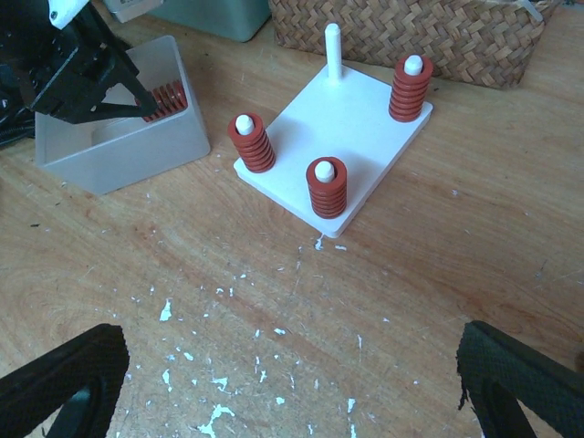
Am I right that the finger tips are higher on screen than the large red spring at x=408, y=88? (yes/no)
No.

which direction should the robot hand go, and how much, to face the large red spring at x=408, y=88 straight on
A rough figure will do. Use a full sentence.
Depth aside, aligning with the large red spring at x=408, y=88 needs a move of 0.09 meters right and 0.04 meters up.

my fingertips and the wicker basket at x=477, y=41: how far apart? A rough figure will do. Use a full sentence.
Measured at the fingertips, my distance to the wicker basket is 0.32 meters.

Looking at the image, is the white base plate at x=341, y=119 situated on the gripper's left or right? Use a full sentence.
Relative to my fingers, the white base plate is on my right.

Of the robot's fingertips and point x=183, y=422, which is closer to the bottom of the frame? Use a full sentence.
Point x=183, y=422 is nearer the bottom of the frame than the robot's fingertips.

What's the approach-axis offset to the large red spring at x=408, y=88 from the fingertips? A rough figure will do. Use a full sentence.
Moving straight along its axis, the tool tip reaches the level of the large red spring at x=408, y=88 after 0.24 meters.

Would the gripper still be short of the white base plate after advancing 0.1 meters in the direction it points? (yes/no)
Yes

